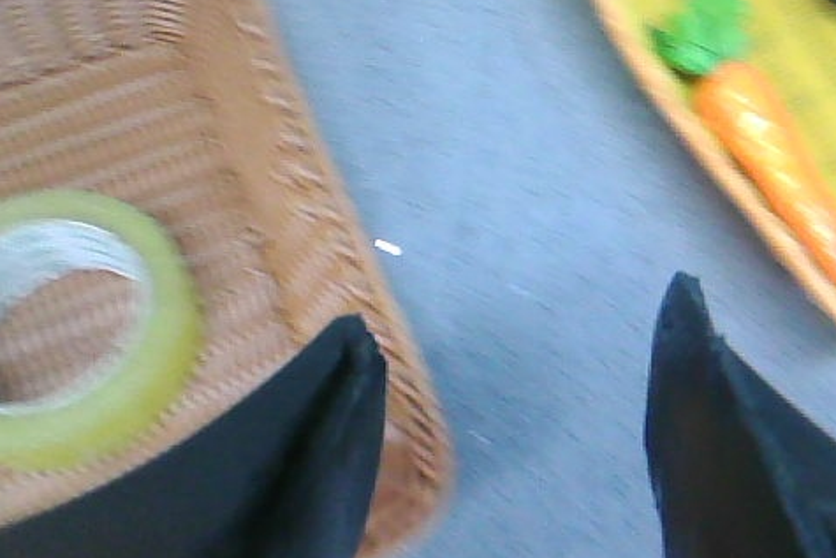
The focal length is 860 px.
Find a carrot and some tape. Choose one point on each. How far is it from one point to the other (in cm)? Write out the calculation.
Carrot: at (738, 102), depth ≈ 47.0 cm
Tape: at (34, 238), depth ≈ 36.4 cm
Offset in the image plane ≈ 32.7 cm
Depth offset = 47.0 − 36.4 = 10.6 cm
Straight-line distance = √(offset in the image plane² + depth offset²) = √(32.7² + 10.6²) = 34.4 cm
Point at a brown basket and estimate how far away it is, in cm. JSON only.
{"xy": [132, 80], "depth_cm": 45.9}
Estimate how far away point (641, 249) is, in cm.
46.9
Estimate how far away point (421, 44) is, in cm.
51.5
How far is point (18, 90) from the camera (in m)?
0.448
